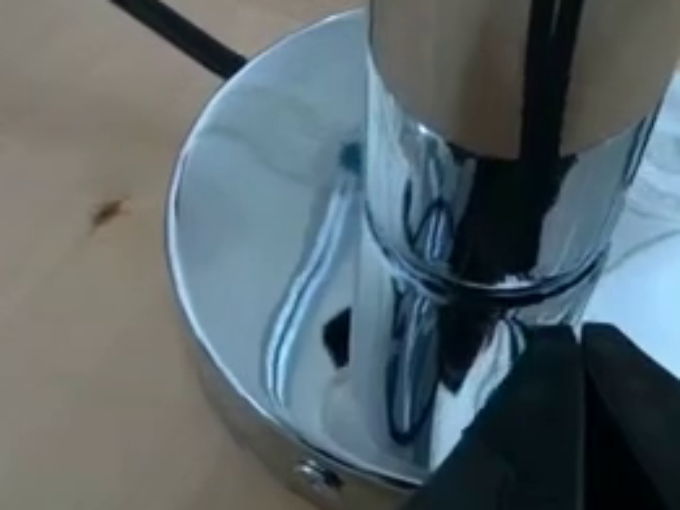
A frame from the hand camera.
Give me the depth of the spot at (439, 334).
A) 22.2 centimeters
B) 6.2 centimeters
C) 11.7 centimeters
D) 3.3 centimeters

C

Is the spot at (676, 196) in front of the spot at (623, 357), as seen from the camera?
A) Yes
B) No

B

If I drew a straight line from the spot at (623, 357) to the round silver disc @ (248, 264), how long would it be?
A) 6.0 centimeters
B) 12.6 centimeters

A

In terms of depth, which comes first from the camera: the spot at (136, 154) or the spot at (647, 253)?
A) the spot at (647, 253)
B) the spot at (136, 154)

A

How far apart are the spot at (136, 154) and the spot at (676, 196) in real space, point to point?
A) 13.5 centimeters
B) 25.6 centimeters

A

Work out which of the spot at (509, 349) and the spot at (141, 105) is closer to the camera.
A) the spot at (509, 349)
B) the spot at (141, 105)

A

